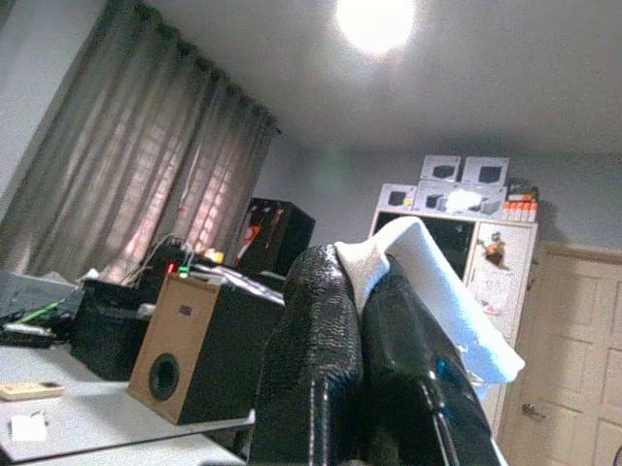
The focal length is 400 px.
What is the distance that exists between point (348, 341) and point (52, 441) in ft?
2.964

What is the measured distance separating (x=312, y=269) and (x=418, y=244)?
0.029 meters

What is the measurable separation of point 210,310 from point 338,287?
0.974 m

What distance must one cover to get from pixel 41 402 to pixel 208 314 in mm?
391

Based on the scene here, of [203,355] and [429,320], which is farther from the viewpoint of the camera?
[203,355]

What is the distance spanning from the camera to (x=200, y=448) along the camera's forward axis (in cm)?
87.7

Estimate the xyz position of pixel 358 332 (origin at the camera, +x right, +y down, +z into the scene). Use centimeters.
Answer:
(0.7, 1.6, 6.6)

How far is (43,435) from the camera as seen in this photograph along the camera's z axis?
73.9 centimetres

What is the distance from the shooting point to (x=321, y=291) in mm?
70

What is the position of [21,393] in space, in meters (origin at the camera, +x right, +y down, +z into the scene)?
(-0.628, 0.341, 0.850)

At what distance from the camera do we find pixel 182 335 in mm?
1021

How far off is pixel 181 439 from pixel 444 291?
972 mm

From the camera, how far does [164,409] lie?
97.7 cm

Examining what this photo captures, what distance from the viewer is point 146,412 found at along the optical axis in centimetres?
97.5

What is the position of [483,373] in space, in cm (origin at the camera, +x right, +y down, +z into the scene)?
(4.1, 3.4, 9.8)

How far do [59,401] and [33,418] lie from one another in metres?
0.113

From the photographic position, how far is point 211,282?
1.060 m

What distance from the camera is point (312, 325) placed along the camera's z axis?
2.49 inches

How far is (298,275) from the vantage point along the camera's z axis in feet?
0.257
